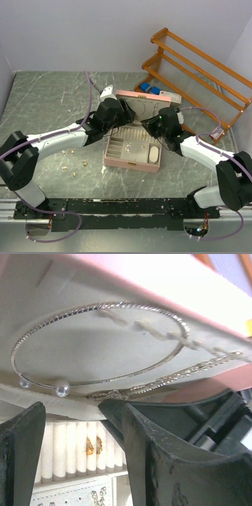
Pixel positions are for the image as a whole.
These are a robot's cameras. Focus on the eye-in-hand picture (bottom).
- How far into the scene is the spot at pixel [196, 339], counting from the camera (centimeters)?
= 13.7
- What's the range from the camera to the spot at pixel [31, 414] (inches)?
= 4.4
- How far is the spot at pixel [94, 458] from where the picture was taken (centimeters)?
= 24.6
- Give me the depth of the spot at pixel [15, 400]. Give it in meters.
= 0.171
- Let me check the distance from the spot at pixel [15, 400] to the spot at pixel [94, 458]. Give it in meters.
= 0.116
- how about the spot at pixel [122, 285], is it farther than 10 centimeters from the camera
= No.
